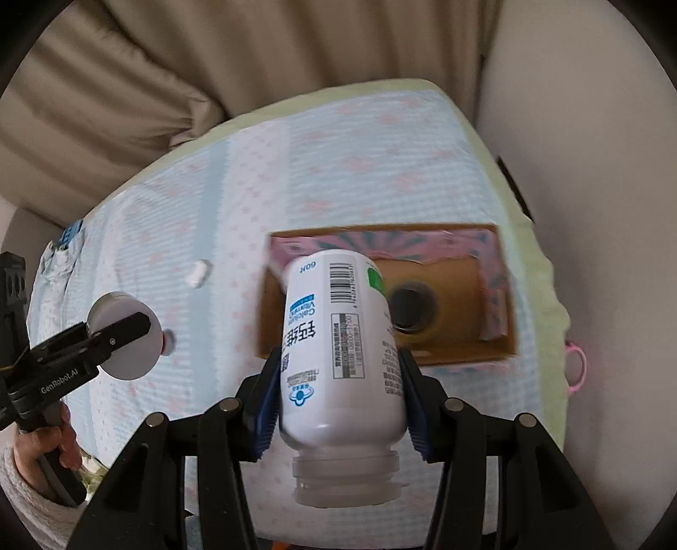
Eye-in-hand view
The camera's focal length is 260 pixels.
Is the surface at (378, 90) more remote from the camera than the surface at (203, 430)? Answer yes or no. yes
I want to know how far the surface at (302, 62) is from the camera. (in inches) 19.9 in
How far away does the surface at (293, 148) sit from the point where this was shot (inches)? 19.8 in
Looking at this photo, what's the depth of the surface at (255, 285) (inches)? 17.1 in
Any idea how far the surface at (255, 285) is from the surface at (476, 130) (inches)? 32.5 in
